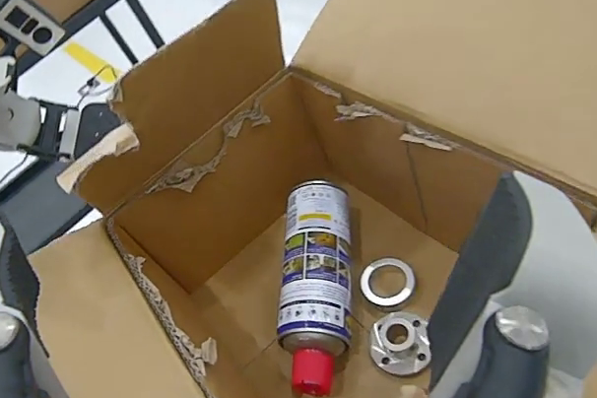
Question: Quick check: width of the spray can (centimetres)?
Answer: 6.4 centimetres

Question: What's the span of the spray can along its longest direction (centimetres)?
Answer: 19.7 centimetres

